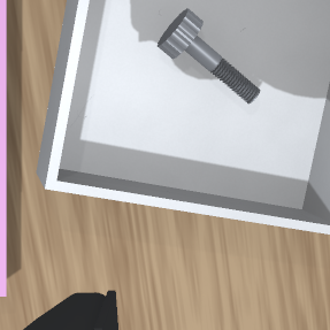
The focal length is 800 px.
the bolt at (203, 54) depth value: 0.318 meters
Euclidean distance the spot at pixel (141, 151) to the tray at (260, 21): 0.074 meters
depth to the tray at (260, 21): 0.336 meters
the bolt at (203, 54) to the spot at pixel (281, 233) straight line: 0.089 meters
distance from camera to the spot at pixel (135, 105): 0.328 meters
lens-to-spot at pixel (281, 233) distance: 0.353 meters
3D distance between the spot at pixel (220, 247) and the spot at pixel (40, 283): 0.077 meters
the spot at pixel (141, 151) distance to camera: 0.331 meters
